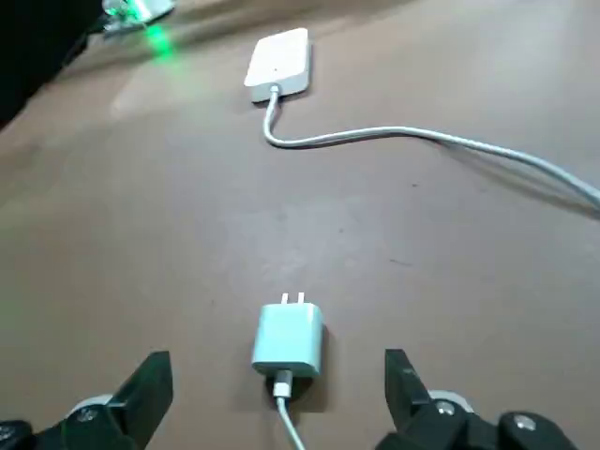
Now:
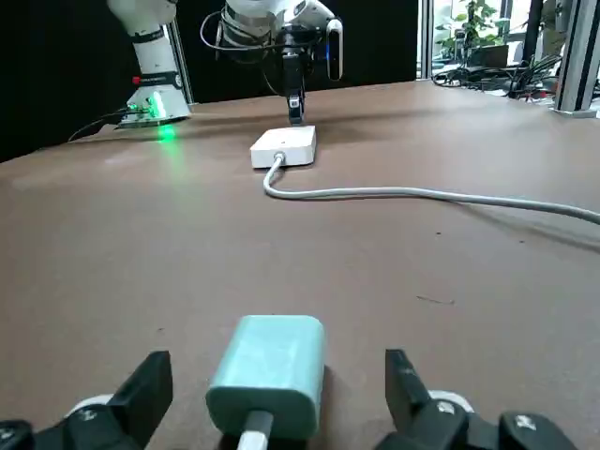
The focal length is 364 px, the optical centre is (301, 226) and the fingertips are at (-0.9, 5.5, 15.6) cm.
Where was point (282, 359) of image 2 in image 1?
[295, 342]
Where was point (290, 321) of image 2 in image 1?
[296, 310]
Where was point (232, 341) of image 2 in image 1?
[260, 328]
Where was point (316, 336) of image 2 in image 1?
[316, 323]
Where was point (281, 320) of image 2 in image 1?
[290, 310]
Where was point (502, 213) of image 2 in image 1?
[477, 153]
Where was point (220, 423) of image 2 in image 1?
[263, 374]
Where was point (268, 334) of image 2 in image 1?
[283, 321]
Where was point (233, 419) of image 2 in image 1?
[269, 372]
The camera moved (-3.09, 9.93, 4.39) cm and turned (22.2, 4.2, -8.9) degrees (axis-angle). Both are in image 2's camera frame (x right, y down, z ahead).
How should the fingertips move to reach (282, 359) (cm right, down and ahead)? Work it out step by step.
Same point in image 1: (295, 342)
Lens distortion: small
With the camera's turn undone = (295, 342) rotated by (-22.2, -4.2, 8.9) degrees = (228, 525)
Parallax in y = 525 − 359 = 166 px
Pixels from centre = 525 − 226 = 299 px
Depth = (focal length × move down − pixels from centre × move ahead) / parallax = (364 × 9.93 − 299 × 4.39) / 166 = (3614.52 − 1312.61) / 166 = 2301.91 / 166 = 13.9 cm
Right of the camera = (x − centre x) × depth / focal length = (282 − 301) × 13.9 / 364 = -0.7 cm
Down from the camera = (y − centre y) × depth / focal length = (359 − 226) × 13.9 / 364 = 5.1 cm
Offset = (right, down, depth) − fingertips = (-0.7, 5.1, 13.9) − (-0.9, 5.5, 15.6) = (0.2, -0.4, -1.7) cm
Between the fingers? yes
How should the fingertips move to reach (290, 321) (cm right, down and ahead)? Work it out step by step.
Same point in image 1: (296, 310)
Lens distortion: small
With the camera's turn undone = (296, 310) rotated by (-22.2, -4.2, 8.9) degrees = (237, 478)
Parallax in y = 478 − 321 = 157 px
Pixels from centre = 478 − 226 = 252 px
Depth = (focal length × move down − pixels from centre × move ahead) / parallax = (364 × 9.93 − 252 × 4.39) / 157 = (3614.52 − 1106.28) / 157 = 2508.24 / 157 = 16.0 cm
Right of the camera = (x − centre x) × depth / focal length = (290 − 301) × 16.0 / 364 = -0.5 cm
Down from the camera = (y − centre y) × depth / focal length = (321 − 226) × 16.0 / 364 = 4.2 cm
Offset = (right, down, depth) − fingertips = (-0.5, 4.2, 16.0) − (-0.9, 5.5, 15.6) = (0.4, -1.3, 0.4) cm
Between the fingers? maybe
